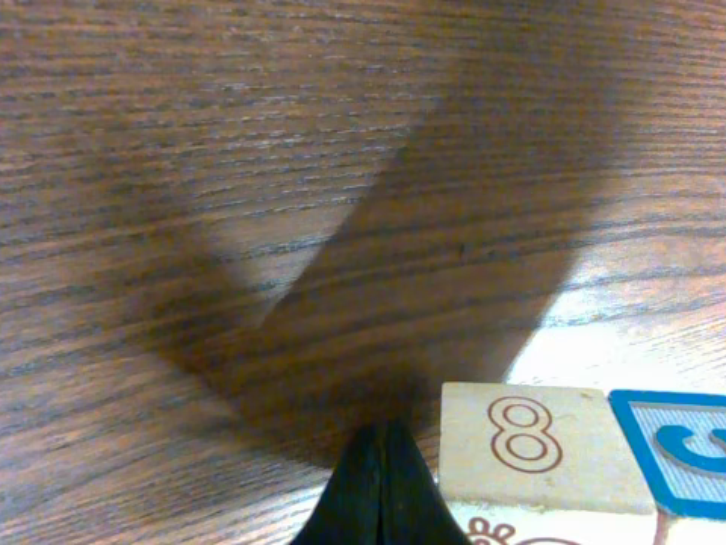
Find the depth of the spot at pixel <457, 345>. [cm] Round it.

10 cm

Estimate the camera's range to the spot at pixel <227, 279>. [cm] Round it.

8 cm

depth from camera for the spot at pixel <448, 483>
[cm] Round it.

7 cm

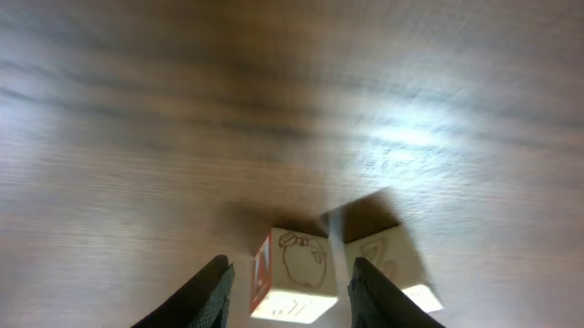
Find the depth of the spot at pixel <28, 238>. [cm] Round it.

14 cm

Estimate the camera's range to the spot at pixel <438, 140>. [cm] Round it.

11 cm

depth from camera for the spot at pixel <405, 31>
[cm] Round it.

8 cm

